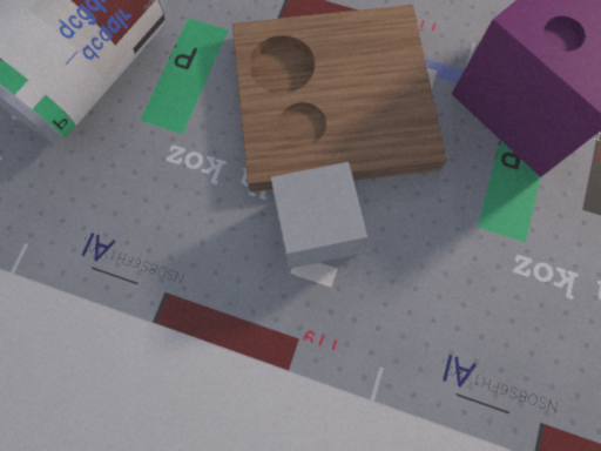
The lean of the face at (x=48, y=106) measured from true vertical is 22°.
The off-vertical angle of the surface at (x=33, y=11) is 80°.
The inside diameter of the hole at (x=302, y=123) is 0.03 m.
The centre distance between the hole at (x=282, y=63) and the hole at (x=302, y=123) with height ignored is 0.05 m.
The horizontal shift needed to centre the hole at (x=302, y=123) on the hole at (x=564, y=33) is 0.14 m.
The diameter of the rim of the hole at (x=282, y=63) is 0.04 m.
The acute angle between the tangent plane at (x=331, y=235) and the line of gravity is 90°.
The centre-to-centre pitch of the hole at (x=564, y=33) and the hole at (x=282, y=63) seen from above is 0.15 m.
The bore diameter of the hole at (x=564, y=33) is 0.02 m.
